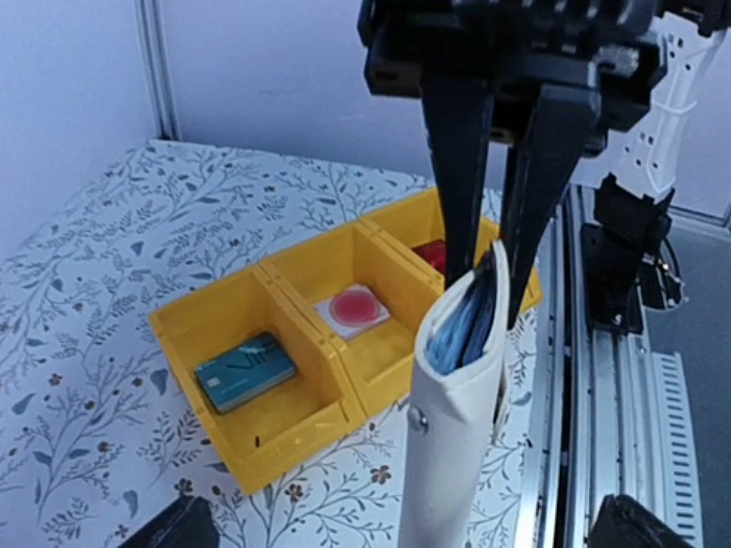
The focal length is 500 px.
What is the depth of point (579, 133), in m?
0.14
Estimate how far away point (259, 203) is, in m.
0.68
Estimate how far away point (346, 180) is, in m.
0.73
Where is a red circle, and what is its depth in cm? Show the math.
Pixel: (353, 309)
Opposite edges: (330, 308), (378, 308)
Apparent size = 378 - 330 = 48 px
Actual size ≈ 5.1 cm
Depth = focal length · actual size / apparent size = 500 · 5.1 / 48 = 53.1 cm
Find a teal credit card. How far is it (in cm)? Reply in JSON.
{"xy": [248, 370], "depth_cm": 45.0}
